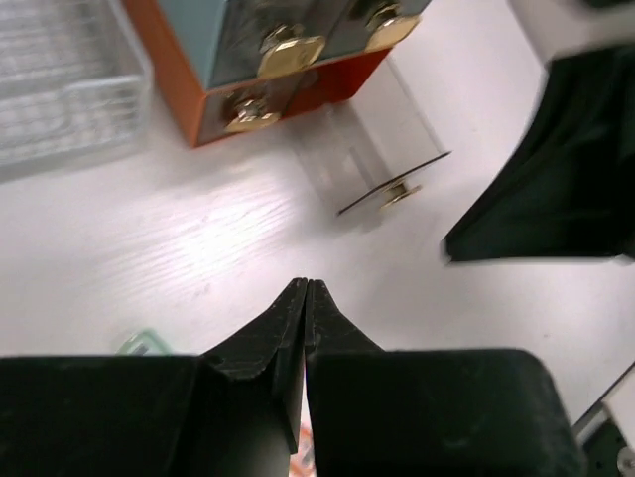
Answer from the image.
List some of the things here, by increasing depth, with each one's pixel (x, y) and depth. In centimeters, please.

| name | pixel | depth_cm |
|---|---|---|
| small drawer cabinet | [223, 69] | 21.2 |
| white wire basket | [75, 76] | 27.3 |

